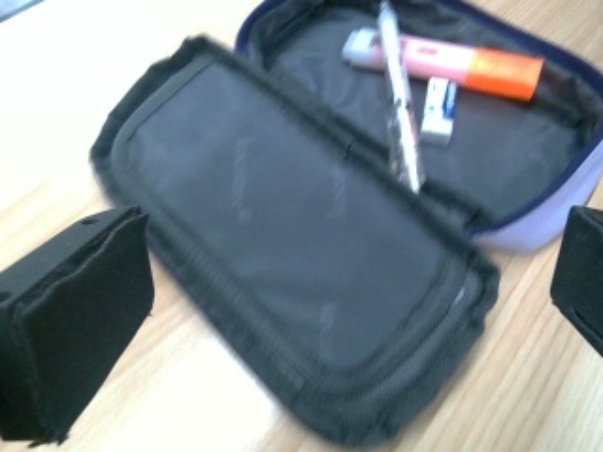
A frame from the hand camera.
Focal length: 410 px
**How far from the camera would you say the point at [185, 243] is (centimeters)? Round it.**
20

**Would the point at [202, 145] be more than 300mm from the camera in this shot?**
No

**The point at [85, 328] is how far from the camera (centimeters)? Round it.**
7

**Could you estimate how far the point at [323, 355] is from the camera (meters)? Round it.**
0.17

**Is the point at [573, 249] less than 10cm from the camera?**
Yes

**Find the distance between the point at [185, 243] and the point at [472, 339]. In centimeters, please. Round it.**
14

